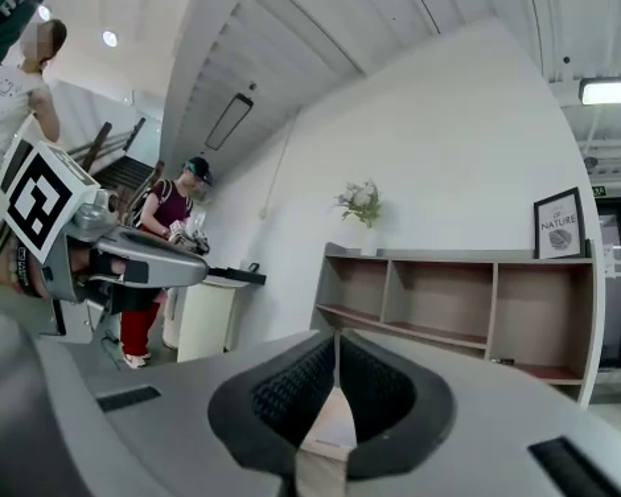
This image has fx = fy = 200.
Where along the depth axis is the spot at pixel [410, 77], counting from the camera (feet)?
~3.0 ft

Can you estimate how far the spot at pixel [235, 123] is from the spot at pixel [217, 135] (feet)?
~1.4 ft

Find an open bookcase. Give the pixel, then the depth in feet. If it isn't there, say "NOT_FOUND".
[465, 305], 1.7 ft

